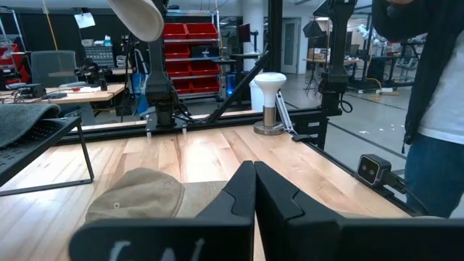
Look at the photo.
- Distance, please: fingertips to the tan hat at (147,196). (Unit: cm) Tell me briefly.
- Something like 28.1 centimetres.
- How far away does the cloth at (19,115) sit from the point where this was shot? (Unit: cm) Tell me briefly.
- Maybe 34.0 centimetres.
- The cloth at (19,115), left or right of the fingertips, and how much? (Unit: cm) Answer in a sentence.
- It's 32.4 centimetres left.
